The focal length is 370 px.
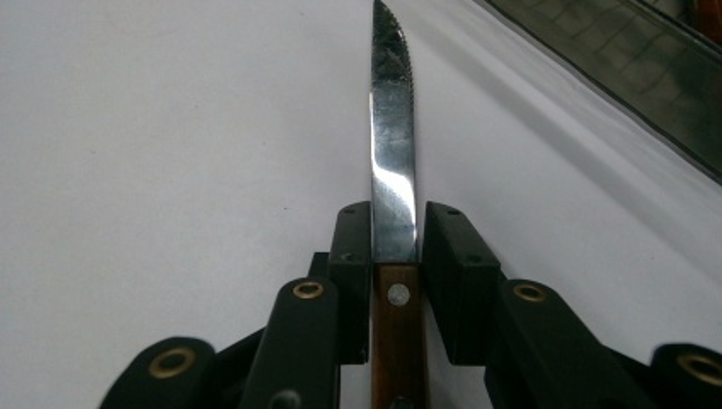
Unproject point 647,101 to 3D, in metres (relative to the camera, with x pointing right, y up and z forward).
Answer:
(0.094, 0.034, 0.121)

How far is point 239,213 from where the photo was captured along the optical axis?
0.378 feet

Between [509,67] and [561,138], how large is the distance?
1.29 inches

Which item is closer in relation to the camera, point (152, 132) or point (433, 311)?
point (433, 311)

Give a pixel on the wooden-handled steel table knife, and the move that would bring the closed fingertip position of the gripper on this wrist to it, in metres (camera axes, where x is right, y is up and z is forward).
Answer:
[394, 183], offset (0.000, 0.012, -0.009)

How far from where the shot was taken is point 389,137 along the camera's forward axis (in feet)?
0.406

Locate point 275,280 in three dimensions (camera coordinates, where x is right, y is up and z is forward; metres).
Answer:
(-0.025, -0.022, 0.108)

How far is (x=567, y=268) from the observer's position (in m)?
0.111

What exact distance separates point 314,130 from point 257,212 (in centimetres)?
3.4

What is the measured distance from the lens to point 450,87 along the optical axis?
5.22 inches

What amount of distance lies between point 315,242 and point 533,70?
101 millimetres

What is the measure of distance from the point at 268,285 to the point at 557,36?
0.423ft

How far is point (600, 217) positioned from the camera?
0.383ft

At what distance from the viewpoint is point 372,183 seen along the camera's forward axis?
0.358ft

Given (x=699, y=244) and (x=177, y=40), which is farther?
(x=177, y=40)

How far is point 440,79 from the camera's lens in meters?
0.134

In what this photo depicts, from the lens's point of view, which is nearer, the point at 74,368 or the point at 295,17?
the point at 74,368

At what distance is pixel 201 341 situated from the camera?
0.190ft
